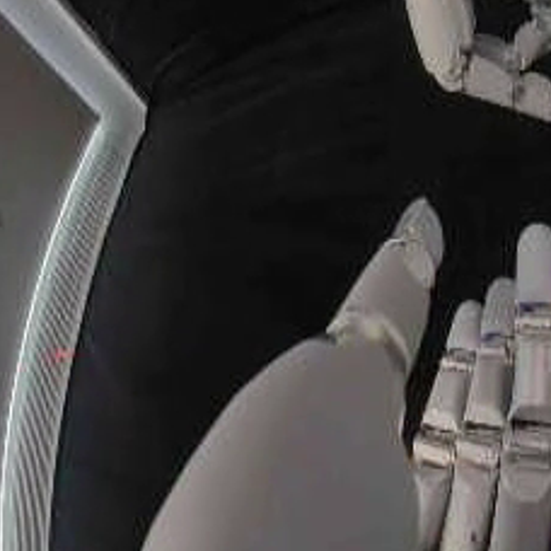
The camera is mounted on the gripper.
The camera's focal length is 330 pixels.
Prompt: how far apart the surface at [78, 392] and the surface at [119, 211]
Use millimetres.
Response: It comes to 719 millimetres.

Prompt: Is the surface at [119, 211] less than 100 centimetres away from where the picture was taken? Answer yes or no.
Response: No

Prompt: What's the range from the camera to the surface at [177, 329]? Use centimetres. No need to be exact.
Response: Close to 101 centimetres.

